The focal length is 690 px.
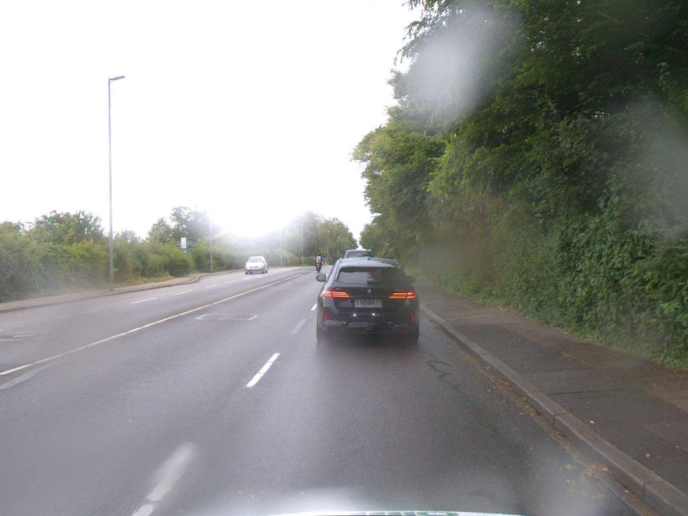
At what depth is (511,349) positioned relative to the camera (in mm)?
10935

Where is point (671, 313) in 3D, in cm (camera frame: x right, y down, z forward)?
(413, 67, 863)

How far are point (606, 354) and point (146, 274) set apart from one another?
3982 centimetres

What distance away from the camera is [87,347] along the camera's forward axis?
11.7m

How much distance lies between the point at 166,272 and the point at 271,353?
4193 cm

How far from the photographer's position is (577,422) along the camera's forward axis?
246 inches

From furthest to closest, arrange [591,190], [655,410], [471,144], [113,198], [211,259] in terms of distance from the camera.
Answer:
[211,259] > [113,198] > [471,144] > [591,190] > [655,410]

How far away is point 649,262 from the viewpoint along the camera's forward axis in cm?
916

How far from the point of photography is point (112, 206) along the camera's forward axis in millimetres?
34367

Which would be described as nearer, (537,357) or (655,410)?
(655,410)

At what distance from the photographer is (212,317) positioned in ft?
56.4

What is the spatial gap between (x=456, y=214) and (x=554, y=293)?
33.4 ft

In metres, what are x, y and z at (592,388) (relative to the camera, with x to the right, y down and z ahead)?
(2.71, 1.36, 7.51)

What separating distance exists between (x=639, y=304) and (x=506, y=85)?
4451 millimetres

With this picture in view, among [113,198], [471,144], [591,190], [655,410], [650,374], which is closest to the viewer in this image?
[655,410]

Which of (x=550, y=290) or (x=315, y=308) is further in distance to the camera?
(x=550, y=290)

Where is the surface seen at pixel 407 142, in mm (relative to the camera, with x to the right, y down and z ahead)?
(2928, -5040, 31775)

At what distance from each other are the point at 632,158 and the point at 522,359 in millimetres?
4397

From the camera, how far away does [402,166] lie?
30362 millimetres

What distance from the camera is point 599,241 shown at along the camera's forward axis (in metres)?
10.6

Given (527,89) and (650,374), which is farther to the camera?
(527,89)

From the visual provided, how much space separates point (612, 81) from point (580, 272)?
10.4ft

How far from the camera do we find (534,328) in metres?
13.7
